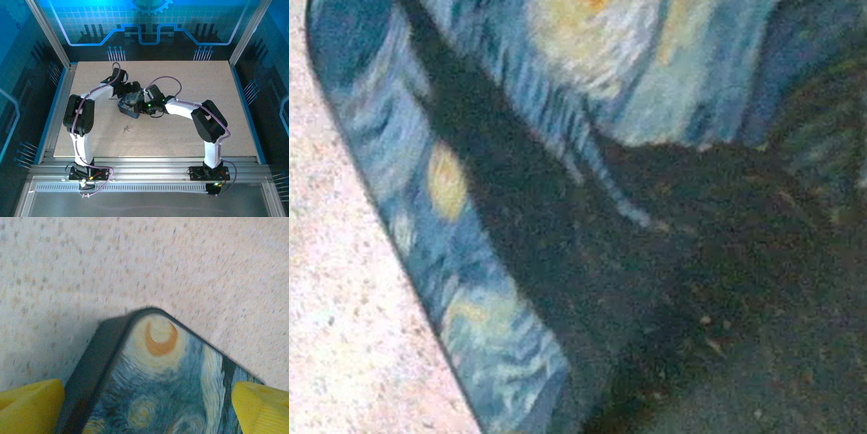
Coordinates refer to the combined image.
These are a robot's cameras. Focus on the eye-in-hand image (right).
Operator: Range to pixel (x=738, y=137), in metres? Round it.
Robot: 0.07 m
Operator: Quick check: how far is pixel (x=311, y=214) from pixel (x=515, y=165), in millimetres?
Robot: 272 mm
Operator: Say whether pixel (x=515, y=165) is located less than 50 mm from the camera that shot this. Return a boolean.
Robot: false
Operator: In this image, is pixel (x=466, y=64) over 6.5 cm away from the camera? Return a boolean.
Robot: true
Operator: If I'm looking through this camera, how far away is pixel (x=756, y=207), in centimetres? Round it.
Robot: 7 cm
